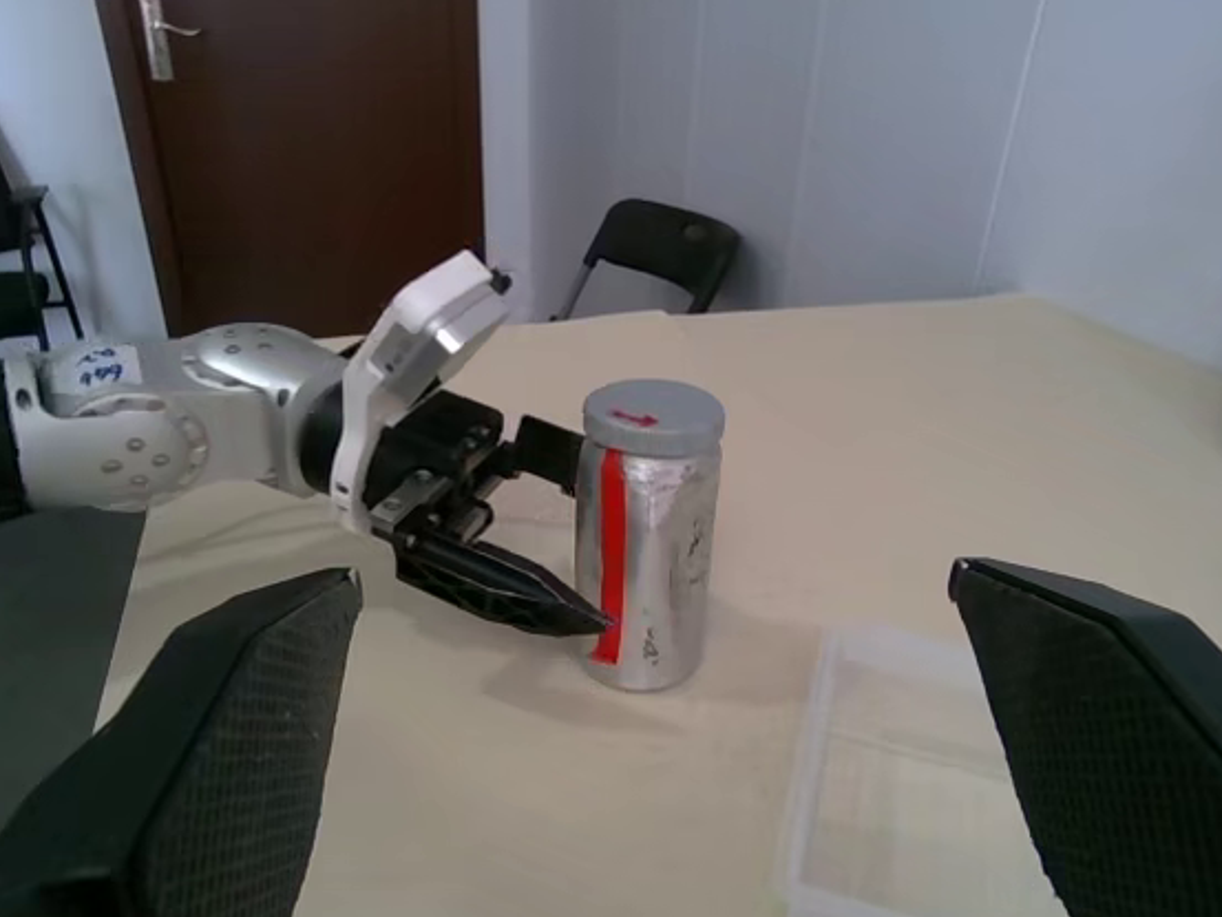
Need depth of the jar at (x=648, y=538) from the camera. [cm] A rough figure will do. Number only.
30
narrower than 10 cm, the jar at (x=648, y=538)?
yes
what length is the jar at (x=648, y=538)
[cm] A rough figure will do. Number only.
12
